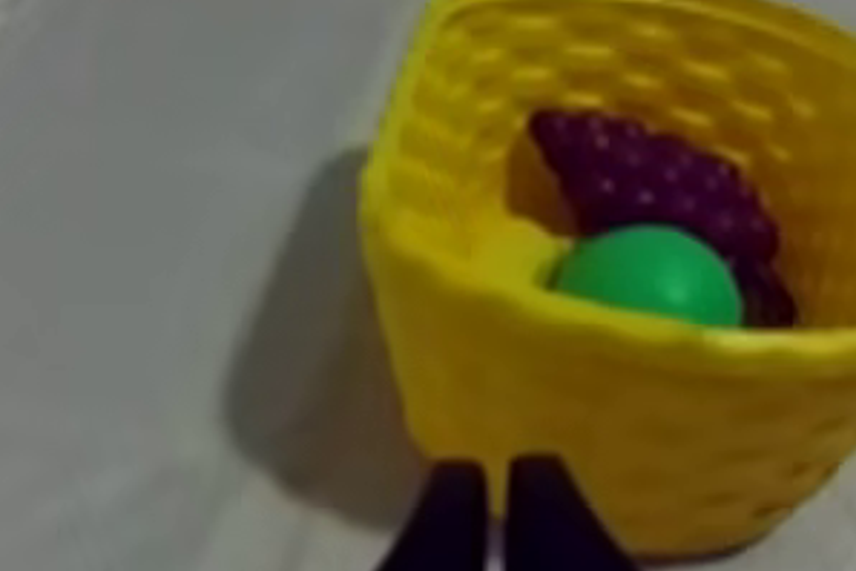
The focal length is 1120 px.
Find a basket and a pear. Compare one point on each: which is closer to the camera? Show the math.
Basket: pixel (656, 414), depth ~ 29.5 cm
Pear: pixel (647, 276), depth ~ 37.9 cm
Comparison: 29.5 < 37.9
Closer: basket
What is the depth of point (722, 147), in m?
0.476
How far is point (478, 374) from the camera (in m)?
0.310
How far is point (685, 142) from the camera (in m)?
0.476
